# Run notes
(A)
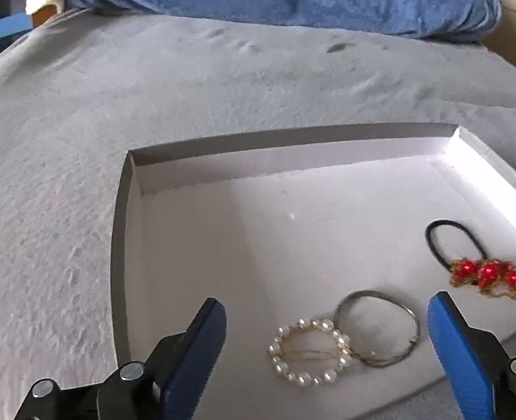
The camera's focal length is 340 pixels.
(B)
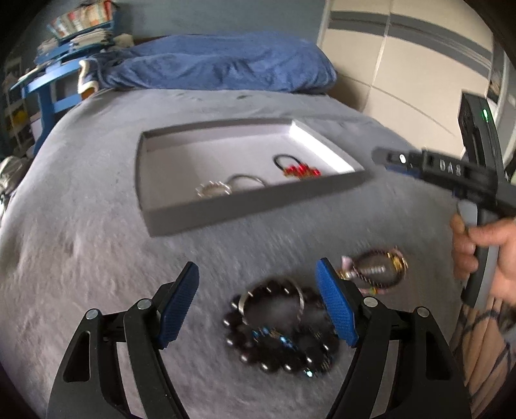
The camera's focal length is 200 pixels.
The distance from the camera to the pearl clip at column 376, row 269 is 17.4 cm.
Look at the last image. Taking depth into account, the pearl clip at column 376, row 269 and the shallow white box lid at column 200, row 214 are 18.3 cm apart.
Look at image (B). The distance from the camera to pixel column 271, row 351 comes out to 11.0 cm.
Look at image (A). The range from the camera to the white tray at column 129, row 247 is 18.0 cm.
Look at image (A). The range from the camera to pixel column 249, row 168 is 25.2 cm.
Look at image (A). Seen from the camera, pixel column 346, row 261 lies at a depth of 20.0 cm.
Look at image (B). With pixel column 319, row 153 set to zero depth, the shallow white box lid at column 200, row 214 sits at -16.4 cm.
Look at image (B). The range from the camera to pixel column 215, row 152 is 29.2 cm.
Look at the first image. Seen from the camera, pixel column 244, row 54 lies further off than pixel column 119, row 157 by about 21.6 cm.
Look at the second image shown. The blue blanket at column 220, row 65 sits 76.2 cm from the camera.
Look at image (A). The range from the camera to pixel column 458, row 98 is 45.2 cm.
